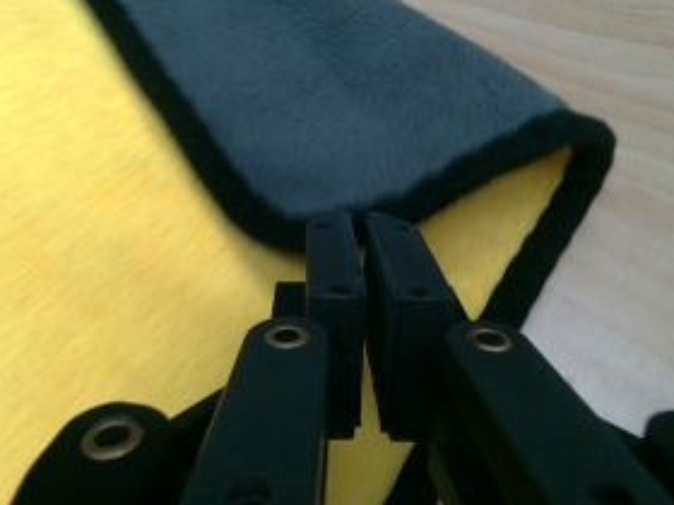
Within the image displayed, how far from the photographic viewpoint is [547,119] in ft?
0.457

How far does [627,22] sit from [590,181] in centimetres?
7.8

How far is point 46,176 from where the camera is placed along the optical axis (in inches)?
5.42

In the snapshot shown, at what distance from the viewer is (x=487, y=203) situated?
0.442 ft

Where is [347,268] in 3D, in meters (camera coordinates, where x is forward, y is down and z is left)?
(0.084, 0.002, -0.002)

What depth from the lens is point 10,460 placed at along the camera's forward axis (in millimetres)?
106

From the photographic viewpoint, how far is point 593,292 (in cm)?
13.5

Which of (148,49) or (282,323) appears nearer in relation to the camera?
(282,323)

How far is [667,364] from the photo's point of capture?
12.8 cm

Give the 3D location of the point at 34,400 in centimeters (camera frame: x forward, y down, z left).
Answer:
(11.1, 3.2, 6.6)

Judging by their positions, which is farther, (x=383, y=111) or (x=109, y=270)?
(x=383, y=111)

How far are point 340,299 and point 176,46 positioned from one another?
0.123 meters

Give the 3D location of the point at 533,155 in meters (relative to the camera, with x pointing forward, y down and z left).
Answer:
(0.135, -0.025, -0.050)

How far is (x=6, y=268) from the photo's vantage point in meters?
0.125

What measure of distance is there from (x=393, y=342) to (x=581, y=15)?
6.54 inches

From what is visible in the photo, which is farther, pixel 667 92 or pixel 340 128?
pixel 667 92

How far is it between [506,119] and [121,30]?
0.123 m

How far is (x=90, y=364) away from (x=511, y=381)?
0.305 ft

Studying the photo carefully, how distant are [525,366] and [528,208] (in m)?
0.081

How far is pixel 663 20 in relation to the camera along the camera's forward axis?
188 mm

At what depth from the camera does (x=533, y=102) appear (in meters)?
0.142

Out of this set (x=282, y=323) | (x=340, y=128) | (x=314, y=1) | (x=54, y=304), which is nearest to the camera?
(x=282, y=323)

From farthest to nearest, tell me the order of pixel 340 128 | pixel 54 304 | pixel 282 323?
pixel 340 128 > pixel 54 304 > pixel 282 323
